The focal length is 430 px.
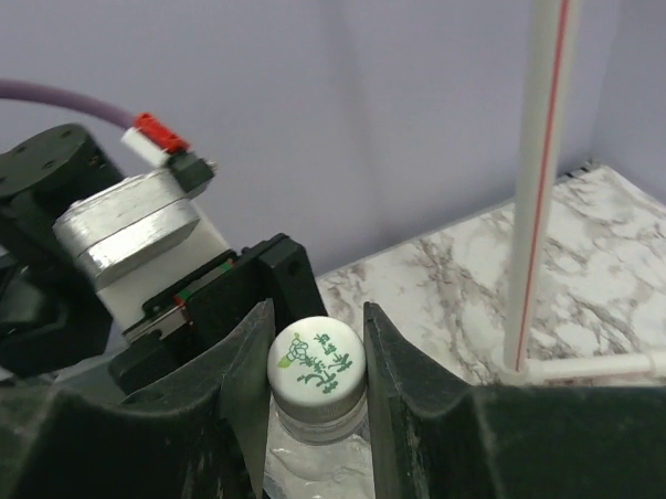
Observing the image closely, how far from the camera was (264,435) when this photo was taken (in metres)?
0.12

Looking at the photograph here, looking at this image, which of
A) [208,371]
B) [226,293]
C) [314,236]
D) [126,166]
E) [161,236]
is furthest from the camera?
[314,236]

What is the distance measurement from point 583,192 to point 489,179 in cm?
15.5

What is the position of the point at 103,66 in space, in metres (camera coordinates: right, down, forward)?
(-0.248, -0.197, 0.469)

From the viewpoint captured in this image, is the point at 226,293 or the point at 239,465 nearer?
the point at 239,465

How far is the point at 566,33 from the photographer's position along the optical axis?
216 millimetres

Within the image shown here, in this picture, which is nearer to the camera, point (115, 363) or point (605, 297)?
point (115, 363)

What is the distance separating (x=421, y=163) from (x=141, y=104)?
406 mm

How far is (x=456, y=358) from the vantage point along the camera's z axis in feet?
1.91

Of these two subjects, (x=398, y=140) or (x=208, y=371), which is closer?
(x=208, y=371)

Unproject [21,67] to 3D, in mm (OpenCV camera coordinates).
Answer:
(-323, -188, 452)

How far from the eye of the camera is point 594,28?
0.62m

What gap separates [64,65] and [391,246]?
1.773 ft

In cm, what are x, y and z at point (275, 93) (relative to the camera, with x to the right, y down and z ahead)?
(-7.1, -19.5, 54.3)

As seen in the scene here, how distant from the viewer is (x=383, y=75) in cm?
57.0

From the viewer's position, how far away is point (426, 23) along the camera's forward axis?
54.3 cm

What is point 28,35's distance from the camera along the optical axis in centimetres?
43.5

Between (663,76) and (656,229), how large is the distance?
217mm

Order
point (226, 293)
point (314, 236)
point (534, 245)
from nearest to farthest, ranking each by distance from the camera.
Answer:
point (226, 293) < point (534, 245) < point (314, 236)

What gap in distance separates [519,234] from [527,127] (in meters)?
0.10

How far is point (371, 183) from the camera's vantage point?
2.243 feet

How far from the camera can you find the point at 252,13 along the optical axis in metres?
0.48

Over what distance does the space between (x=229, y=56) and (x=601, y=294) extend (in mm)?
576
